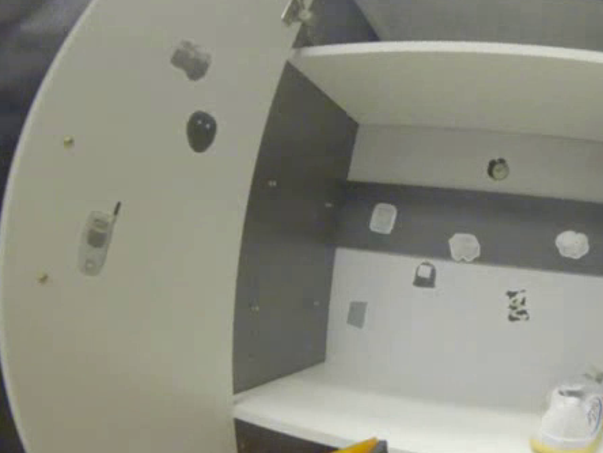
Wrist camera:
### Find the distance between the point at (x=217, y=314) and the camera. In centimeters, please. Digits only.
41.8

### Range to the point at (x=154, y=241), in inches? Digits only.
13.4

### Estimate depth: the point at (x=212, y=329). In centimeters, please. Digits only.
40.9

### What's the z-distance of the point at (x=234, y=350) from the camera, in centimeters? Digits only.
46.9

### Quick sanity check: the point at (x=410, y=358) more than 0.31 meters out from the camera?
yes

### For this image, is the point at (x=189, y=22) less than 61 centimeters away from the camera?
yes

